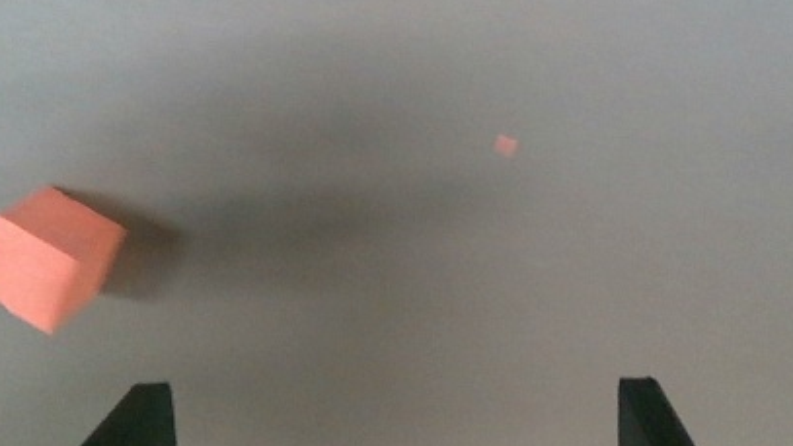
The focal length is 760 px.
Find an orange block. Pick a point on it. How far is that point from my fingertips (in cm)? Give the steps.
Where the fingertips would meet: at (397, 390), depth ~ 16.4 cm
Orange block: at (45, 258), depth ~ 47.4 cm
Ahead = object depth - fingertip depth = 47.4 - 16.4 = 31.0 cm
Right of the fingertips ~ -24.3 cm
Down from the fingertips ~ 3.0 cm
Total distance = sqrt(ahead**2 + right**2 + down**2) = sqrt(31.0**2 + (-24.3)**2 + 3.0**2) = 39.5 cm
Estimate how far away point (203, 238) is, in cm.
55.0
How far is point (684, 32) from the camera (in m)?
0.48
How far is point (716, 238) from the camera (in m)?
0.51
